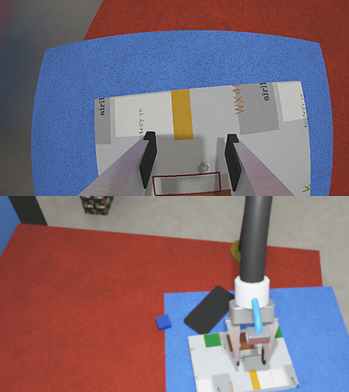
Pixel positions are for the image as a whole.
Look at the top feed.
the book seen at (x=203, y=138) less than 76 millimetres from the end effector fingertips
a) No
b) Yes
b)
